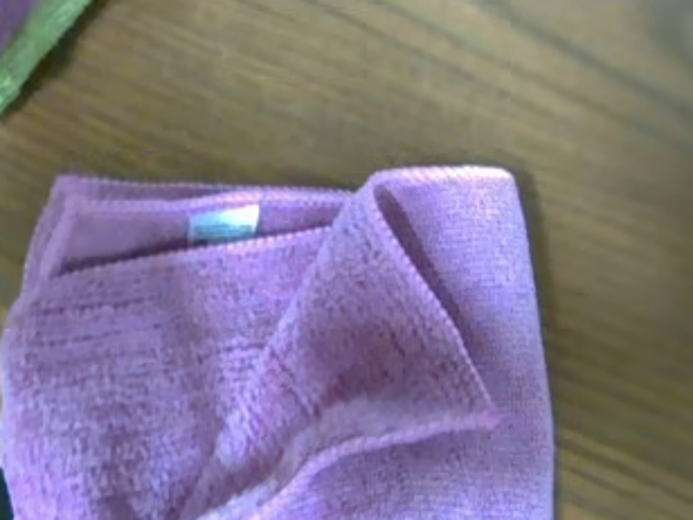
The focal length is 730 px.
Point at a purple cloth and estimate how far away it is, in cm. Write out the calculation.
Position in the image: (273, 431)
Edges: (1, 417), (550, 417)
Size in the image = 550 − 1 = 549 px
Real size ≈ 14.6 cm
Depth = focal length × real size / size in the image = 730 × 14.6 / 549 = 19.4 cm
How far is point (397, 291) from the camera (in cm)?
20.2
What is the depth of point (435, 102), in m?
0.252
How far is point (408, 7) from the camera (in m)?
0.263
